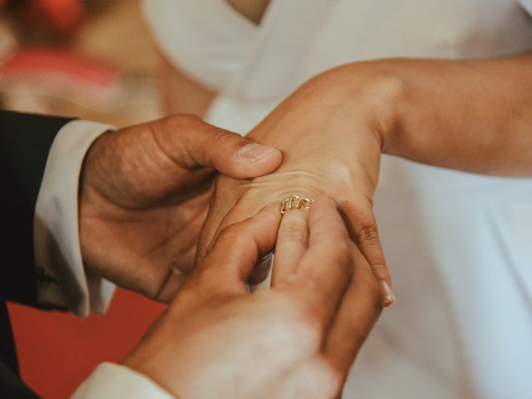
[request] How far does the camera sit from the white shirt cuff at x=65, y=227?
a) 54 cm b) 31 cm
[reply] a)
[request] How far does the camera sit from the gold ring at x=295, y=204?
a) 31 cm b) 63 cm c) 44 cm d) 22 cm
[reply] c)
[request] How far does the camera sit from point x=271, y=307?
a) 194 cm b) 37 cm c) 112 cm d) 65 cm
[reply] b)
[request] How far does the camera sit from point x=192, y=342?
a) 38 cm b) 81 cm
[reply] a)
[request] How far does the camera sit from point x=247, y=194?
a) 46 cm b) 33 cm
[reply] a)
